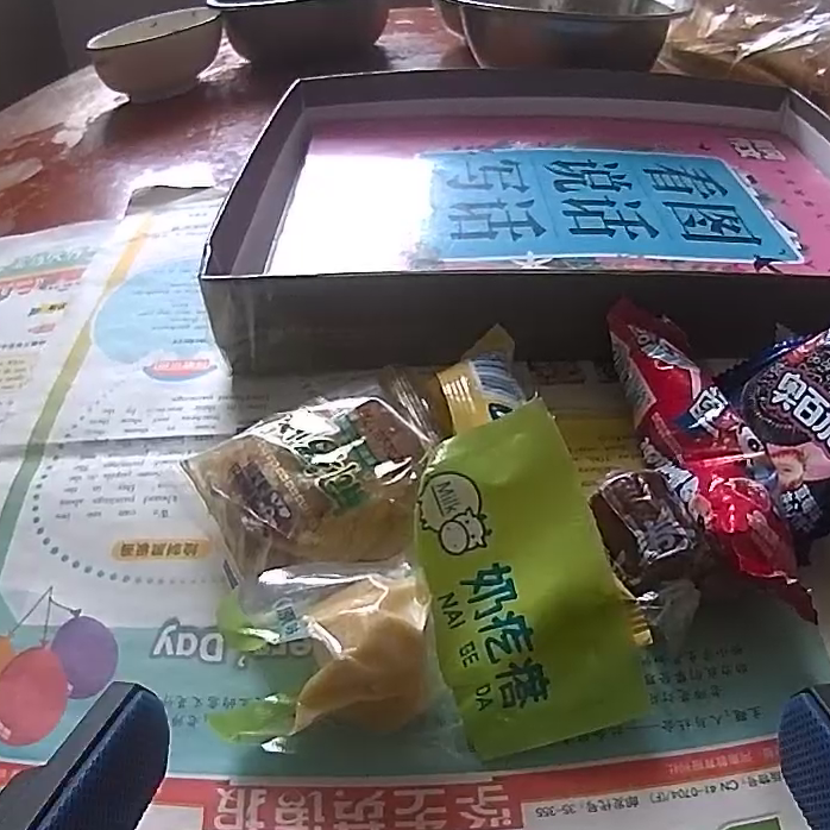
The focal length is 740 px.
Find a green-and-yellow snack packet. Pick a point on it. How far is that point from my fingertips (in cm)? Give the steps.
Where the fingertips would meet: at (480, 671), depth ≈ 13.1 cm
Green-and-yellow snack packet: at (532, 622), depth ≈ 16.9 cm
Forward = object depth - fingertip depth = 16.9 - 13.1 = 3.8 cm
Right of the fingertips ≈ 1.2 cm
Down from the fingertips ≈ -0.2 cm
Distance = sqrt(forward^2 + right^2 + down^2) = sqrt(3.8^2 + 1.2^2 + (-0.2)^2) = 4.0 cm
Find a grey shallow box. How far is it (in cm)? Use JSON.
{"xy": [333, 316], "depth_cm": 23.3}
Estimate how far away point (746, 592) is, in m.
0.191
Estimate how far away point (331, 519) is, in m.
0.178
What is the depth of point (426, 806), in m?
0.153
